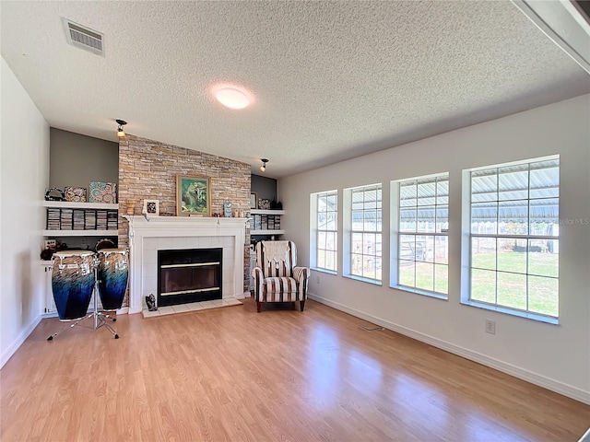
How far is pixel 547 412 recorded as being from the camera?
216 cm

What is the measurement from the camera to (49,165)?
469cm

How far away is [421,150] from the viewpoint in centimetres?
354

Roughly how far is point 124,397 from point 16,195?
247 centimetres

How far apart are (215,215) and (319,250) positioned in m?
1.99

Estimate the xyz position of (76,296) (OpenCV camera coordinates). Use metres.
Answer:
(-2.54, 0.88, 3.47)

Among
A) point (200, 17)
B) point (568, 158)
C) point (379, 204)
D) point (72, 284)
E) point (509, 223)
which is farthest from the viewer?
point (379, 204)

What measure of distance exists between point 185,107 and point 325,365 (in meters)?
3.15

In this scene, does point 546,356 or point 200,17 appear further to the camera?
point 546,356

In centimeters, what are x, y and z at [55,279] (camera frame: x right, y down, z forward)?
(-273, 67, 341)

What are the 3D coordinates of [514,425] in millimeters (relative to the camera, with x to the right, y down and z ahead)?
(1481, 1382, 2012)

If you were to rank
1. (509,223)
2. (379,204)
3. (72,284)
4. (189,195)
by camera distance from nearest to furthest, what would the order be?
(509,223)
(72,284)
(379,204)
(189,195)

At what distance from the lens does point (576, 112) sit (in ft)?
7.68

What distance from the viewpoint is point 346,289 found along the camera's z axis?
184 inches

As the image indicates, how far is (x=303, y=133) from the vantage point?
3.80 metres

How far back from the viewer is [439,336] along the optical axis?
3.31 m

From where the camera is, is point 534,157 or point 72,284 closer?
point 534,157

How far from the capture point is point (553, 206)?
258 centimetres

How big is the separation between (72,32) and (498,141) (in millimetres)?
3731

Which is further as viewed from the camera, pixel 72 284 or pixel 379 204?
pixel 379 204

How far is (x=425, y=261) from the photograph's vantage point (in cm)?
364

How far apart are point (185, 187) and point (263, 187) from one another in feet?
6.01

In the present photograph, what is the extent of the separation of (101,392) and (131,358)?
0.63 m
